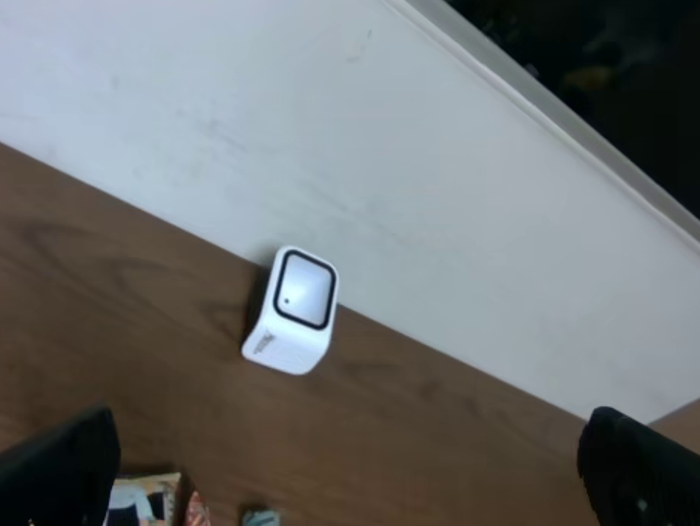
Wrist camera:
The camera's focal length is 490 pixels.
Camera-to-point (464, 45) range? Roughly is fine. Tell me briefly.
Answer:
470 mm from the camera.
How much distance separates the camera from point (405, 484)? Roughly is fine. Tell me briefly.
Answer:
563 mm.
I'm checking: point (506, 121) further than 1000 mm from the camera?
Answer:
No
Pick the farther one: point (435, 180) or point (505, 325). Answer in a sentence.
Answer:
The more distant is point (505, 325).
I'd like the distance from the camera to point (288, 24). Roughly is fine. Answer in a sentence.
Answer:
Its depth is about 452 mm.
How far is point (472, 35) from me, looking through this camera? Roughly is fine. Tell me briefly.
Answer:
About 479 mm from the camera.
